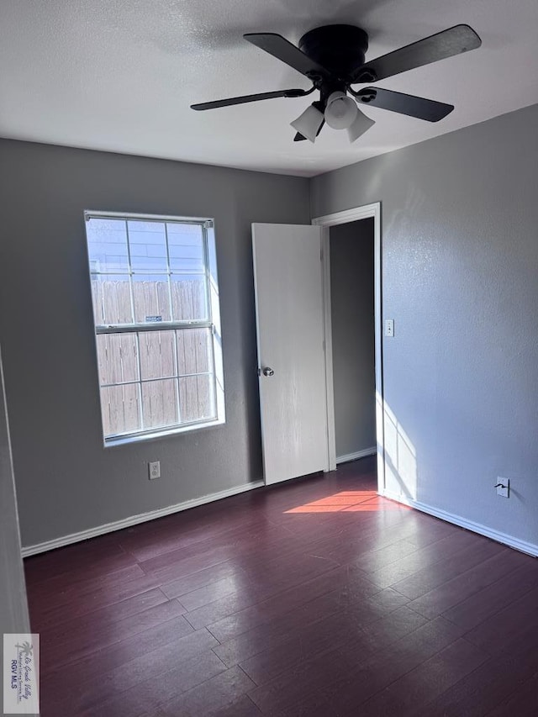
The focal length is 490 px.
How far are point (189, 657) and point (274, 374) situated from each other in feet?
6.98

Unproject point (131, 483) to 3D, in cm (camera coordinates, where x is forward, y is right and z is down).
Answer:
(329, -92, 84)

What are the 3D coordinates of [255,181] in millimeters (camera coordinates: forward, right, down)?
(3740, -100, -1357)

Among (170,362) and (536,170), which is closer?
(536,170)

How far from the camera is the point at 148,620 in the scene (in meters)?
2.30

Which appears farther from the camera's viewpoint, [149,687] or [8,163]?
[8,163]

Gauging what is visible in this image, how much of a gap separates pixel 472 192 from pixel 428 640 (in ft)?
7.75

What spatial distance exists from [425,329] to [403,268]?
1.46 feet

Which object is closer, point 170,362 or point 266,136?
point 266,136

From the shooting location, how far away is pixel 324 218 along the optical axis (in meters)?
3.95

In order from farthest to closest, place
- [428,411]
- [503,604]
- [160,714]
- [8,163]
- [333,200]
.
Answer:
[333,200], [428,411], [8,163], [503,604], [160,714]

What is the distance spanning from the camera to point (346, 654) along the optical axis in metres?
2.01

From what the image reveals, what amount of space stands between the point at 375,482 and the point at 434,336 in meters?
1.38

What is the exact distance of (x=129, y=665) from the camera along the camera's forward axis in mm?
2016

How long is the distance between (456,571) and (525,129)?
236 centimetres

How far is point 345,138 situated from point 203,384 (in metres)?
1.93

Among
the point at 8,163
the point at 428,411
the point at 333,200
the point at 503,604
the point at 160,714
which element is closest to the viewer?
the point at 160,714

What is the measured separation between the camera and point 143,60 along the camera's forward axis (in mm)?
1903

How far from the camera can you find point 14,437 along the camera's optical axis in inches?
113

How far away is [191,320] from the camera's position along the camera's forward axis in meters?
3.56

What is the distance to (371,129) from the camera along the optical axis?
9.31 feet

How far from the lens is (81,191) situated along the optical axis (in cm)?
300

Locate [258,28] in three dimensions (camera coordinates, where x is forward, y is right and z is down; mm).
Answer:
(1737, -37, -1171)
